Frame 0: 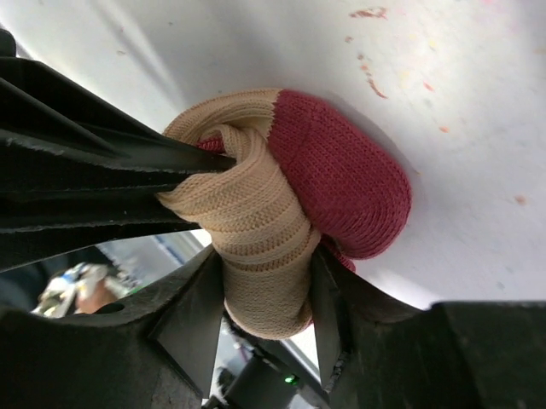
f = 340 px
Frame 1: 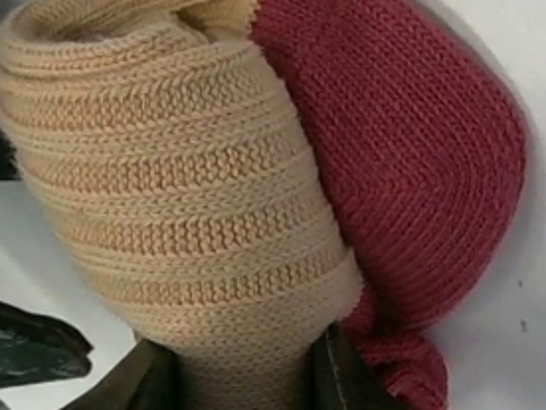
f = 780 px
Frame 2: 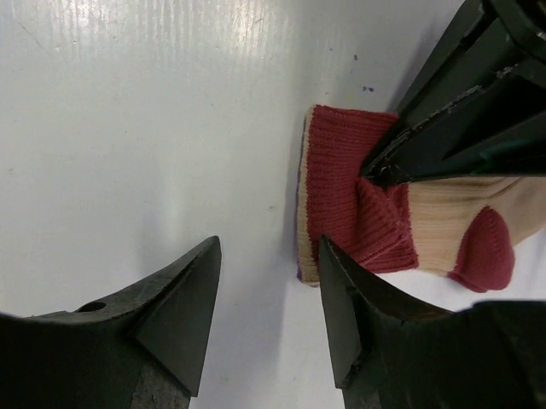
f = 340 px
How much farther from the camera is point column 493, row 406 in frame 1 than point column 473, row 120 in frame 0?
7.9 centimetres

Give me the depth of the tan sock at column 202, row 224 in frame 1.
11.6 centimetres

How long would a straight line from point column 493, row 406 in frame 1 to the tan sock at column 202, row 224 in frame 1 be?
8.2 centimetres

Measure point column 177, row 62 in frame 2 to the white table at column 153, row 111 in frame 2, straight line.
2.2 centimetres

